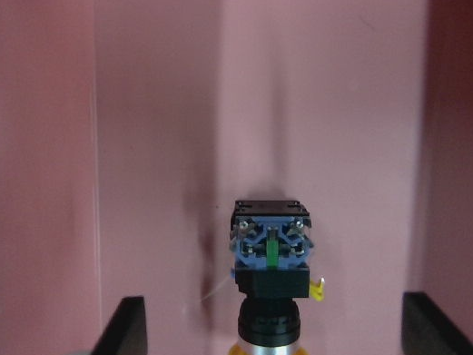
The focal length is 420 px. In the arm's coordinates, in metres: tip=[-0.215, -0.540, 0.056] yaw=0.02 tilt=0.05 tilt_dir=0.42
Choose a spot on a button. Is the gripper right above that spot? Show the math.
Button: at (271, 283)
Going straight down, the gripper lands at: (265, 281)
Gap right in the picture: about 0.003 m
Gap up in the picture: about -0.001 m
Picture right, in the arm's axes = (cos(yaw), sin(yaw)) = (cos(0.02), sin(0.02)) = (1.000, 0.020)
Picture up, in the arm's axes = (-sin(yaw), cos(yaw)) = (-0.020, 1.000)
Move = gap right * picture right + gap up * picture up = 0.003 * (1.000, 0.020) + (-0.001) * (-0.020, 1.000) = (0.003, -0.001) m
Goal = tip + move = (-0.215, -0.540) + (0.003, -0.001) = (-0.212, -0.541) m
Distance to move = sqrt(0.003^2 + (-0.001)^2) = 0.003 m
Lined up (within 0.02 m)? 0.003 < 0.02, so yes
